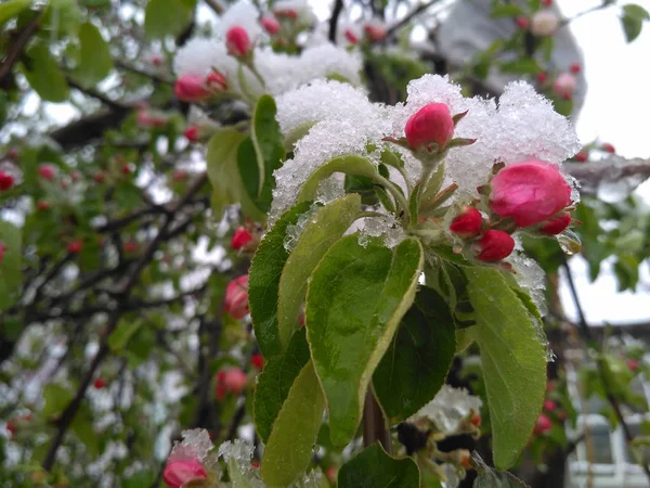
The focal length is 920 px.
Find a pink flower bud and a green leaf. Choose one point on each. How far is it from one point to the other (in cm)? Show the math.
Pink flower bud: at (529, 192), depth: about 20.2 cm
Green leaf: at (356, 319), depth: about 19.3 cm
Gap in the image plane: about 4.7 cm
Depth gap = 20.2 - 19.3 = 0.9 cm
Distance = sqrt(gap in the image plane^2 + depth gap^2) = sqrt(4.7^2 + 0.9^2) = 4.8 cm
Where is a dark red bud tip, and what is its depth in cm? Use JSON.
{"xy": [495, 245], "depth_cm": 20.3}
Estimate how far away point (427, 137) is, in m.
0.209
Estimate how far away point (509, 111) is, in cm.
22.3
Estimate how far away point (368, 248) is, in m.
0.209
